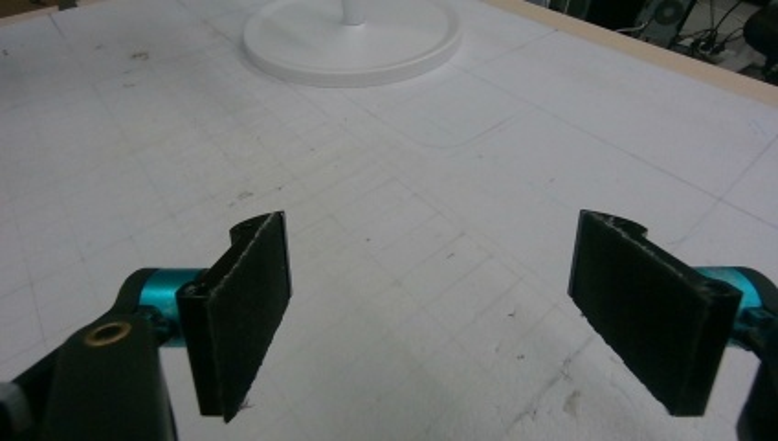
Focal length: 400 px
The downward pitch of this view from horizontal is 47°.
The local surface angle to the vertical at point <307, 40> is 90°.
